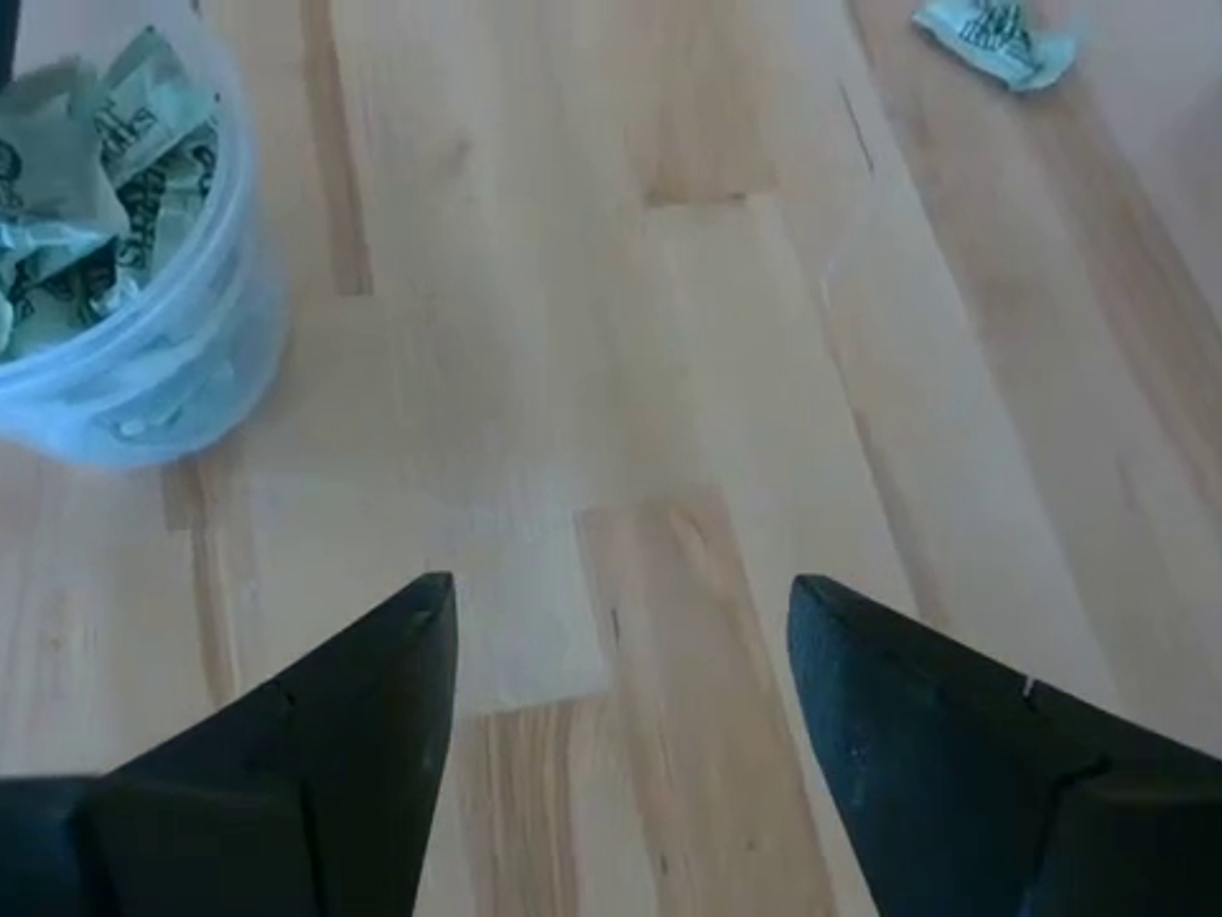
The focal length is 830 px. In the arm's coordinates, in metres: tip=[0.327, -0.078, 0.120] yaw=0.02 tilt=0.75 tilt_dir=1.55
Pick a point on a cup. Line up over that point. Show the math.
Cup: at (138, 370)
Where the gripper would land: (578, 710)
Gap right in the image ≈ -0.093 m
Gap up in the image ≈ 0.058 m
Image right, in the arm's axes = (cos(yaw), sin(yaw)) = (cos(0.02), sin(0.02)) = (1.000, 0.020)
Image up, in the arm's axes = (-sin(yaw), cos(yaw)) = (-0.020, 1.000)
Move = gap right · image right + gap up · image up = -0.093 · (1.000, 0.020) + 0.058 · (-0.020, 1.000) = (-0.094, 0.056) m
Target = tip + move = (0.327, -0.078) + (-0.094, 0.056) = (0.233, -0.022) m
Distance to move = √((-0.094)² + 0.056²) = 0.109 m
Lined up before the move (within 0.02 m)? 0.109 ≥ 0.02, so no
